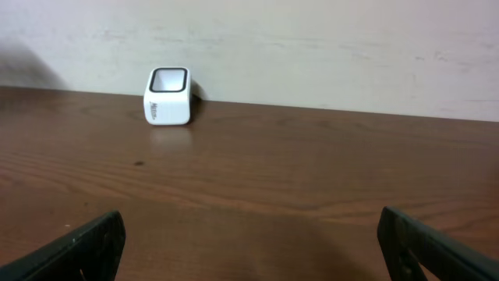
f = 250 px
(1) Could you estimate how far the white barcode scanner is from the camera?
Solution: 48.0 cm
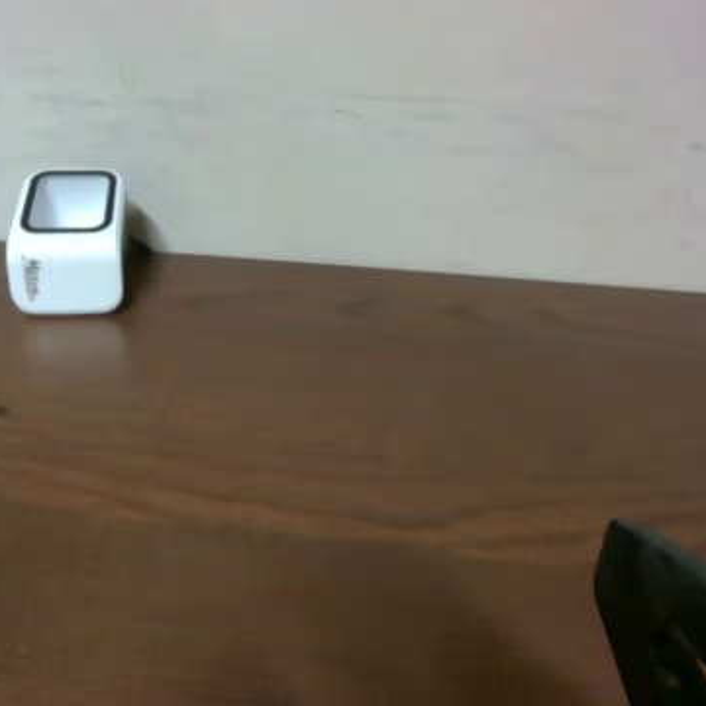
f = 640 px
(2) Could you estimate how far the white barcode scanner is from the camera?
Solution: 47.7 cm
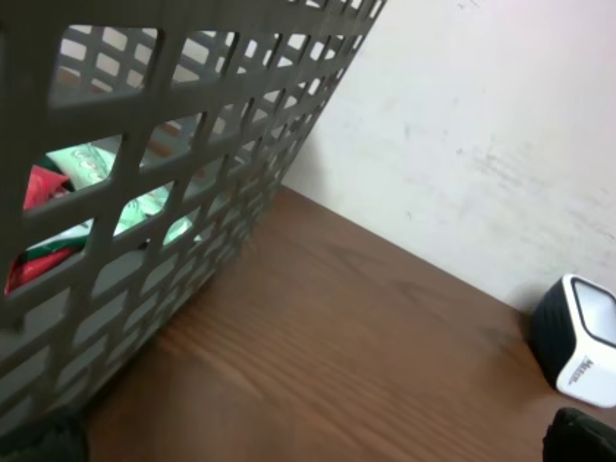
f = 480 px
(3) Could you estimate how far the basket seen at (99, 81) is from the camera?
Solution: 40.4 cm
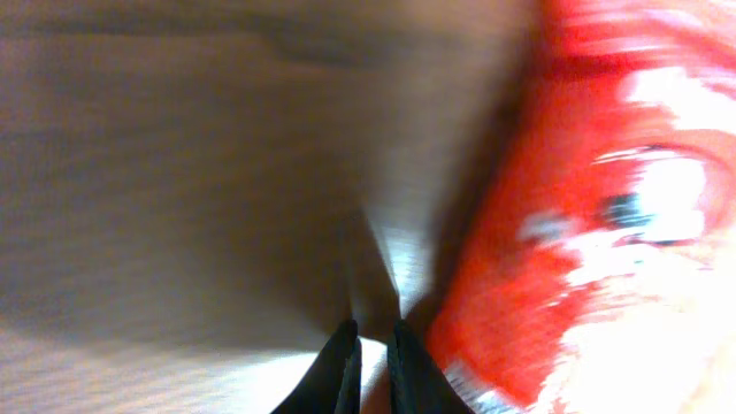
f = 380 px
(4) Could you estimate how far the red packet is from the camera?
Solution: 8.7 cm
